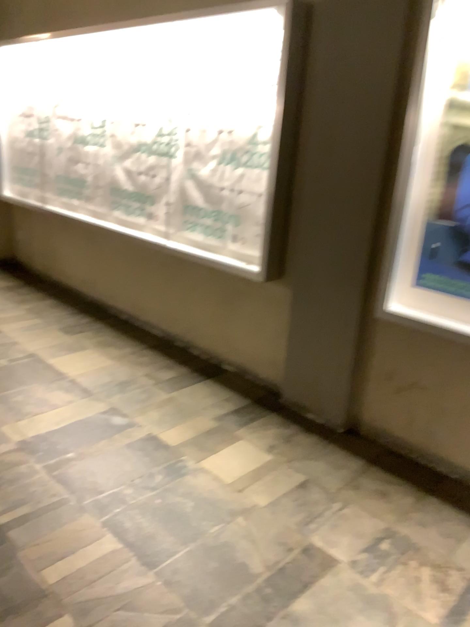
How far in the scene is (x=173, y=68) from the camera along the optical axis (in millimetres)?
3424

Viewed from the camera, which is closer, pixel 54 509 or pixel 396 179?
pixel 54 509

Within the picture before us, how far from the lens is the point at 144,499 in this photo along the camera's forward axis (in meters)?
2.30

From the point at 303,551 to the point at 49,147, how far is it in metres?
3.99

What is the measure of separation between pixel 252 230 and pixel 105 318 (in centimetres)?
186

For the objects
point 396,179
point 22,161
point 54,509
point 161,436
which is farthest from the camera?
point 22,161

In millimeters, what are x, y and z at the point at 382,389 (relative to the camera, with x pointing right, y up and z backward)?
(783, -438, -2785)

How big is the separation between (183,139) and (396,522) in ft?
8.47

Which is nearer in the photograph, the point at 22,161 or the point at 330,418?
the point at 330,418

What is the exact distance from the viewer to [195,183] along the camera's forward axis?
347 centimetres

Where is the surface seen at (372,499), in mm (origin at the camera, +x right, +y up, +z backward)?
(634, -886, -2416)

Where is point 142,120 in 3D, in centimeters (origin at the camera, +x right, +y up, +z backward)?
(-66, 133, -374)

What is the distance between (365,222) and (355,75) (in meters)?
0.70

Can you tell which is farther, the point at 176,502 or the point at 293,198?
the point at 293,198

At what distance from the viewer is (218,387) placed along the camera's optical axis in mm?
3426

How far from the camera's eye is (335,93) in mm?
2607

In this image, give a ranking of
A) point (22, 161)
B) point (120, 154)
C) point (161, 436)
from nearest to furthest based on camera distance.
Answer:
point (161, 436), point (120, 154), point (22, 161)

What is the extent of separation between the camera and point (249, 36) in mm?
2932

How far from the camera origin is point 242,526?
2178 millimetres

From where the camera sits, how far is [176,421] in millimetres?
2973

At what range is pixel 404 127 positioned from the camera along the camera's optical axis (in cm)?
236

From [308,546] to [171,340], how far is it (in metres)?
2.12

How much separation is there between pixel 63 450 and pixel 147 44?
2679mm
